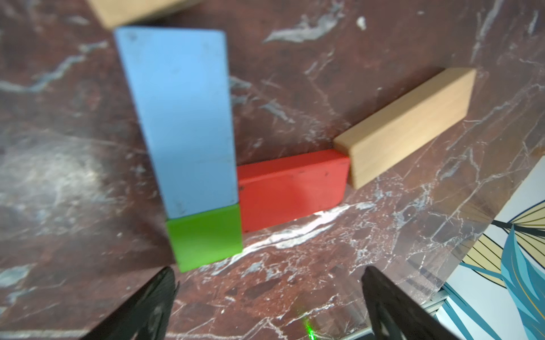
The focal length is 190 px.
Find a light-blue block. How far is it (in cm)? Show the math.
Location: (174, 60)
Opposite edges: (140, 124), (230, 103)
Size in the image = √((230 - 140)² + (124 - 103)²) = 92 px
True size ≈ 2.9 cm
Distance from the camera = focal length × true size / size in the image = 190 × 2.9 / 92 = 6.0 cm
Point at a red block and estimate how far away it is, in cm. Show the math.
Location: (288, 188)
Opposite edges: (288, 157), (300, 217)
Size in the image = √((300 - 288)² + (217 - 157)²) = 61 px
True size ≈ 3.2 cm
Distance from the camera = focal length × true size / size in the image = 190 × 3.2 / 61 = 10.0 cm
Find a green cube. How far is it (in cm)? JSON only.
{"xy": [205, 235], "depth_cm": 8.4}
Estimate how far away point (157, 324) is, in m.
0.08
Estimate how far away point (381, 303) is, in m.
0.08
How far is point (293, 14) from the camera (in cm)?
7.6
